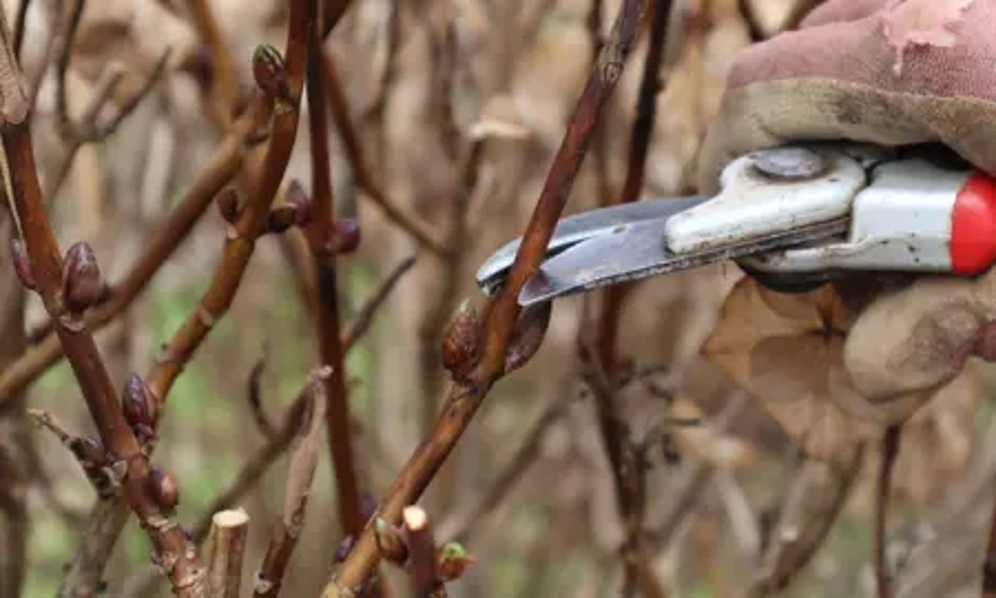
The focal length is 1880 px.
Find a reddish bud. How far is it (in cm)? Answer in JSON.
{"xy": [461, 342], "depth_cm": 40.0}
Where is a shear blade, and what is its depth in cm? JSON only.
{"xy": [645, 258], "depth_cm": 41.9}
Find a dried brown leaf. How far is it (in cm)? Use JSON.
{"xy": [797, 364], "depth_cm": 49.8}
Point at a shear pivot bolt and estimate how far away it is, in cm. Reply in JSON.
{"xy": [789, 165], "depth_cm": 43.2}
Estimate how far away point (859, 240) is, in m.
0.426
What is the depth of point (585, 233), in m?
0.432
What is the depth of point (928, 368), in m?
0.439
